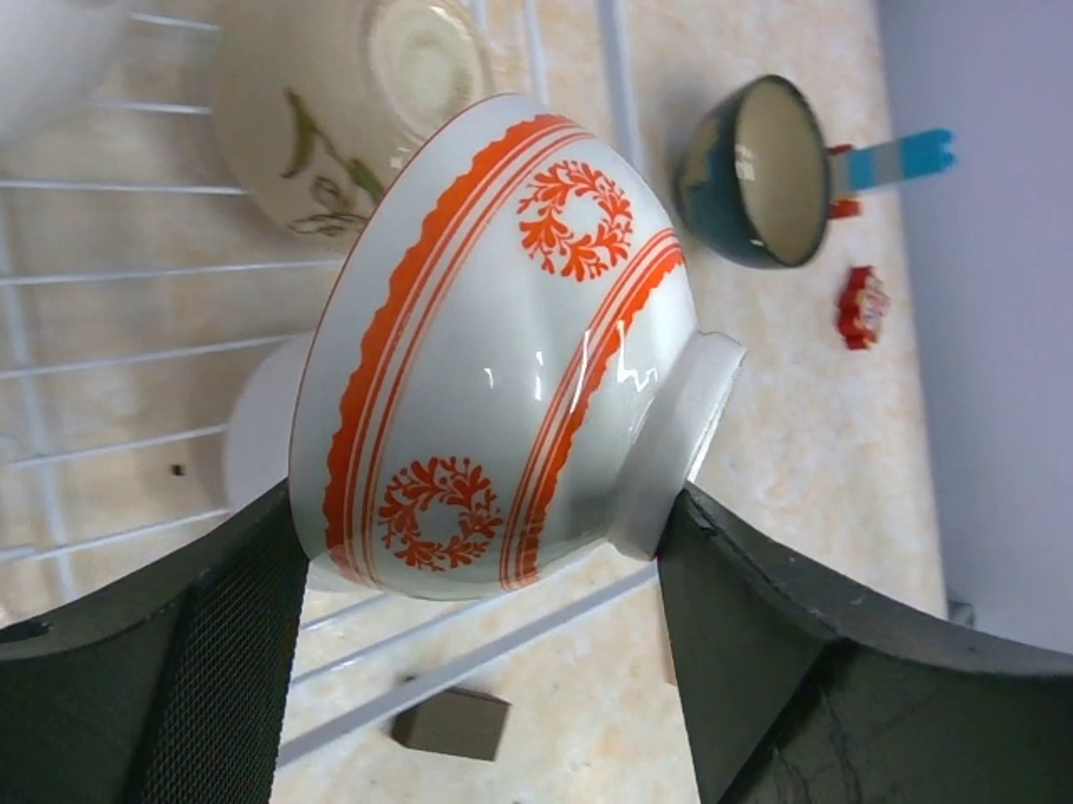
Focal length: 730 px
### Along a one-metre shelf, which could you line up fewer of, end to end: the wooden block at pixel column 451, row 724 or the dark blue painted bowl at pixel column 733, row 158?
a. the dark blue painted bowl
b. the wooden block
a

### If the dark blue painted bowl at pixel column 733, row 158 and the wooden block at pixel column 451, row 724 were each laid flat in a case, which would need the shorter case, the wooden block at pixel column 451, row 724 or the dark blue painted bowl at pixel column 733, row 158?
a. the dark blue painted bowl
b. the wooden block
b

